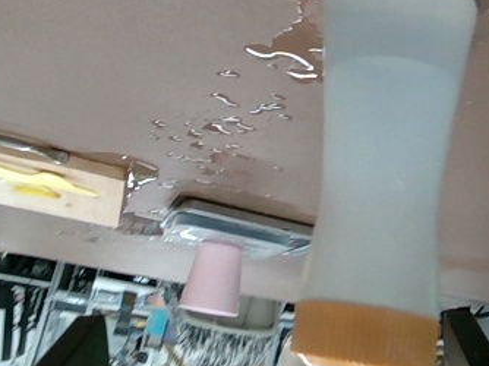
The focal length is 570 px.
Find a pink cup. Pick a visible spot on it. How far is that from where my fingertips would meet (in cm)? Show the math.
Where the fingertips would meet: at (277, 319), depth ≈ 16.4 cm
Pink cup: at (213, 287), depth ≈ 69.2 cm
Forward = object depth - fingertip depth = 69.2 - 16.4 = 52.8 cm
Right of the fingertips ≈ -11.4 cm
Down from the fingertips ≈ 15.3 cm
Total distance = √(forward² + right² + down²) = √(52.8² + (-11.4)² + 15.3²) = 56.1 cm
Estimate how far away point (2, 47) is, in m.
0.377
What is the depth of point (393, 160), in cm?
22.2
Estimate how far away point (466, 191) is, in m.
0.518
